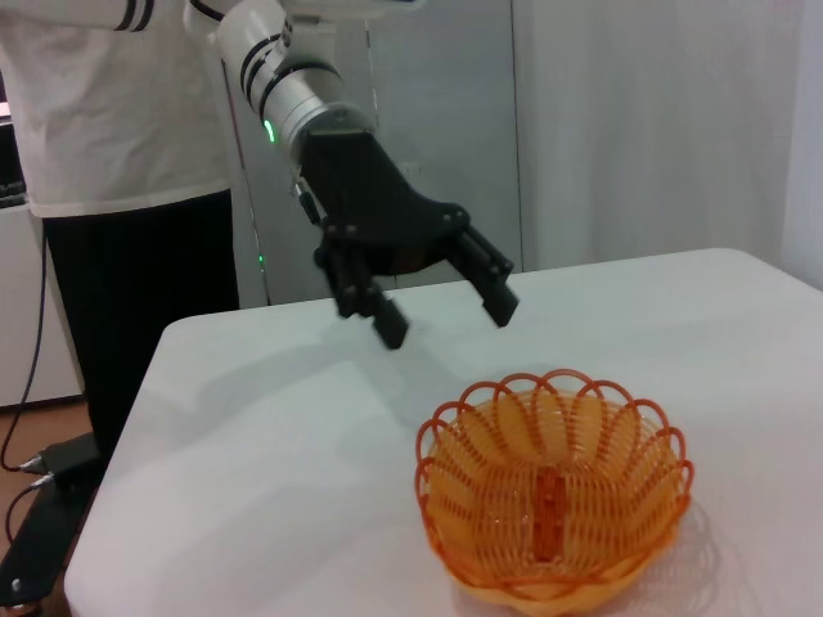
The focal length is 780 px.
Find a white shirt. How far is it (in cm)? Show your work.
Pixel: (116, 129)
Opposite edges: (13, 121), (209, 82)
Span in pixels = √((209 − 13)² + (121 − 82)²) = 200 px
True span ≈ 25.9 cm
Depth = focal length × true span / span in pixels = 780 × 25.9 / 200 = 101.0 cm
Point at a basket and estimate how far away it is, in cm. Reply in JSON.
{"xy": [553, 495], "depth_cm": 43.4}
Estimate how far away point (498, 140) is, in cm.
186.4
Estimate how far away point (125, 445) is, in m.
0.546
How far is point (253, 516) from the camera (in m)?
0.464
